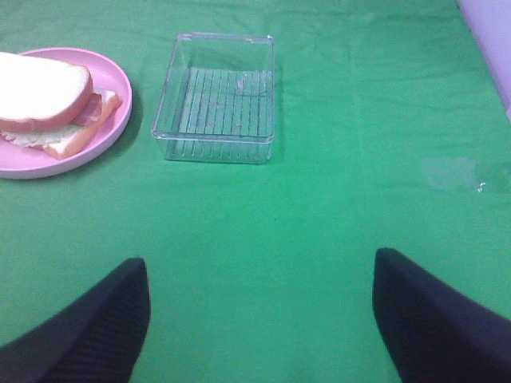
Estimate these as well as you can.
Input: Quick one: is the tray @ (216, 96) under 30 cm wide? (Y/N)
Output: Y
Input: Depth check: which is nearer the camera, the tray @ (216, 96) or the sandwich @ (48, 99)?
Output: The sandwich is closest.
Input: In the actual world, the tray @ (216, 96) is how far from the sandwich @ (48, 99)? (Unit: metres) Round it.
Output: Roughly 0.20 m in a straight line.
